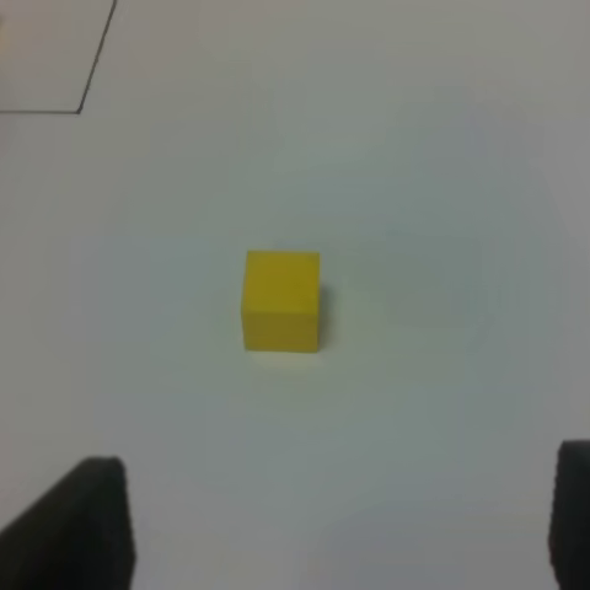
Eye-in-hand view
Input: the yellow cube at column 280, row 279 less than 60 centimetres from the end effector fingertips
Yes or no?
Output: Yes
